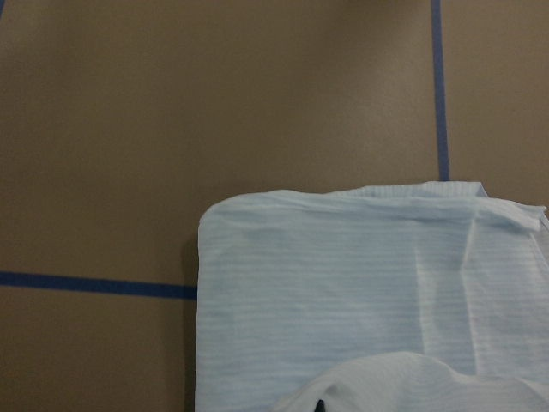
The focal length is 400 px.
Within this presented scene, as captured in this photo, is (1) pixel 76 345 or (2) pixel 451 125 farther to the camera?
(2) pixel 451 125

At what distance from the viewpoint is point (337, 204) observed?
12.97 inches

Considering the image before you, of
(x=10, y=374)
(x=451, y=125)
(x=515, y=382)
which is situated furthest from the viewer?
(x=451, y=125)

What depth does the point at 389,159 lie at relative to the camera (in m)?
0.349

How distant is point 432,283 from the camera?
32.3 centimetres

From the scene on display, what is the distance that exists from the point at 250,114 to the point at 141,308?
0.179 meters

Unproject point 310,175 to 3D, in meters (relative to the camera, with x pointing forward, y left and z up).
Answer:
(0.336, -0.030, 0.028)

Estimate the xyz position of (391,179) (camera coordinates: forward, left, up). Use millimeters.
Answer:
(345, -101, 25)

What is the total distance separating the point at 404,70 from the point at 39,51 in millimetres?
321

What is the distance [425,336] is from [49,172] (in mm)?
321

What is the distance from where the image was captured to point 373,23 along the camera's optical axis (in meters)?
0.381

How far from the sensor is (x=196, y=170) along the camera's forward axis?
326 millimetres

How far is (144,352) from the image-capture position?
0.942ft

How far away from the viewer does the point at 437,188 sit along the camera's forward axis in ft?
1.133

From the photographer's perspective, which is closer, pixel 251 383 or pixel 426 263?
pixel 251 383

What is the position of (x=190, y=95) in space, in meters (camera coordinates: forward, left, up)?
(0.341, 0.072, 0.096)

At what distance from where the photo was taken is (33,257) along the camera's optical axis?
0.969 ft

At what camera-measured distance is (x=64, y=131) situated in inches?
12.63

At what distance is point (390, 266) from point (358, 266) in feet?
0.090

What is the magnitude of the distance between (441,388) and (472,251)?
11.3 cm

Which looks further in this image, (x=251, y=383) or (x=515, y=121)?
(x=515, y=121)

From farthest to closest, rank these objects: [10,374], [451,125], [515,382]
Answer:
1. [451,125]
2. [515,382]
3. [10,374]

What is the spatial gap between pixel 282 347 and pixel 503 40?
36.2 centimetres
